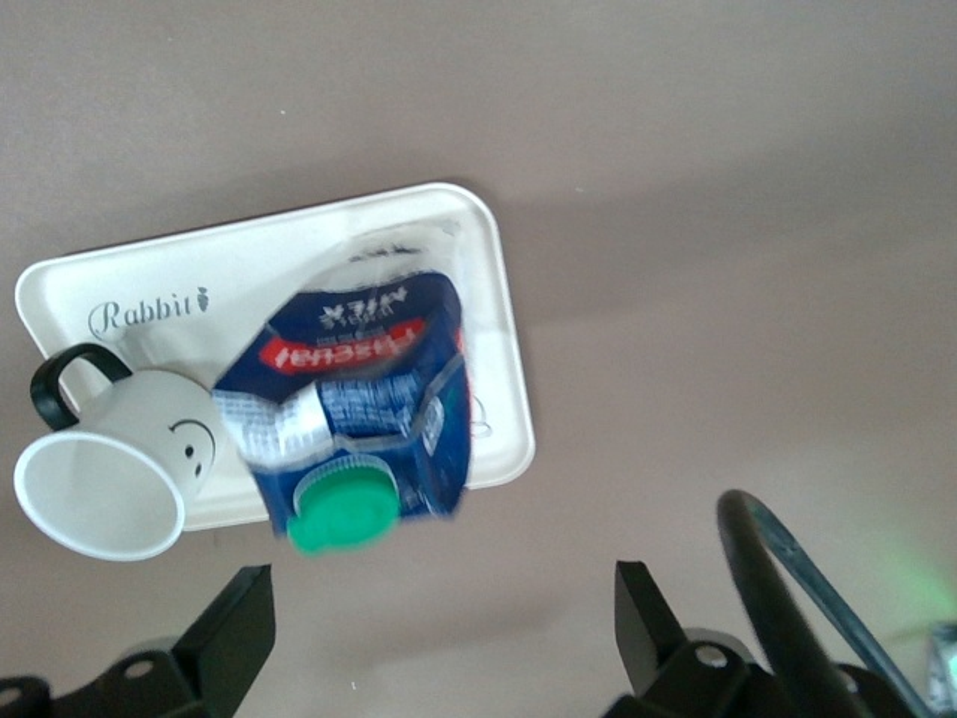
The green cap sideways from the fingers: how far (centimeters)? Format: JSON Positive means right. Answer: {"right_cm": -3.1}
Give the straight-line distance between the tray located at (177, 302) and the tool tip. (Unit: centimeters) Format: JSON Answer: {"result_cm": 29.1}
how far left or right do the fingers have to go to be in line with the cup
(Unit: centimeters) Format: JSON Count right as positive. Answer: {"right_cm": -22.7}
